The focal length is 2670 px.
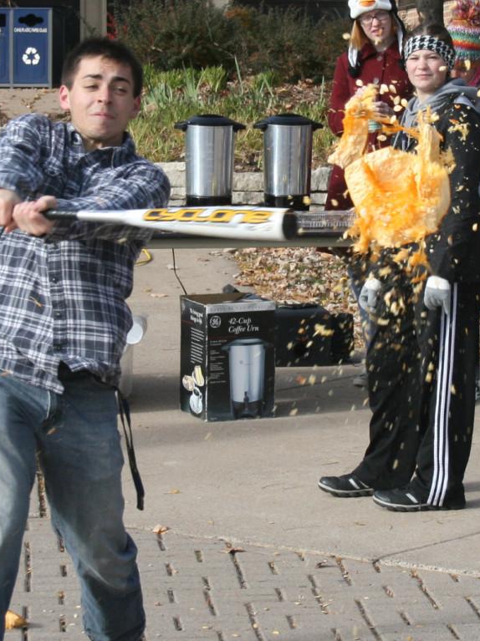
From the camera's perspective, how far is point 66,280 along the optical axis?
291 inches

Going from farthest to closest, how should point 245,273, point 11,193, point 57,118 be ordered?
point 57,118 → point 245,273 → point 11,193

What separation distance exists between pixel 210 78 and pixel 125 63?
83.8 ft

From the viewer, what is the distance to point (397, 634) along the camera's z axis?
9.12 metres

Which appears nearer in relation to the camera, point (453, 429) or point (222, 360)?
point (453, 429)

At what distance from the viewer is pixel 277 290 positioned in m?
21.5

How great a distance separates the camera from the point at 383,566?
34.5 feet

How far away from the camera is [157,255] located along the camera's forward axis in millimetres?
24177

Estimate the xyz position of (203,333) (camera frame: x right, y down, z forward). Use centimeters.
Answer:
(-20, 7, 1464)

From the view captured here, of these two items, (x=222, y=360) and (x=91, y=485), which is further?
(x=222, y=360)

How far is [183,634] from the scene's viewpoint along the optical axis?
910 cm

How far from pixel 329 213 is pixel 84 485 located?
3.13 metres

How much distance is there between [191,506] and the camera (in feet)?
39.3

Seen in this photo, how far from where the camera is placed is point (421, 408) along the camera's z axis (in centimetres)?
1177

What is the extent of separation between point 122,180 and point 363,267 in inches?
303

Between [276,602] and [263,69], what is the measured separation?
2708 centimetres

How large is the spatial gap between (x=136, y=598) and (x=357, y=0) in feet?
26.4

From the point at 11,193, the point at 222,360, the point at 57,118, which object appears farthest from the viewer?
the point at 57,118

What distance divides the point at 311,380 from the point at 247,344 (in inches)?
76.3

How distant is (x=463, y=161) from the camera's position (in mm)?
11244

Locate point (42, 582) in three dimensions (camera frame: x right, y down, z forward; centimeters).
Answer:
(-75, 99, 1007)

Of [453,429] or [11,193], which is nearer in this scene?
[11,193]

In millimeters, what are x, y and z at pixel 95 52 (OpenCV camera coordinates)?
(-417, -776, 7726)
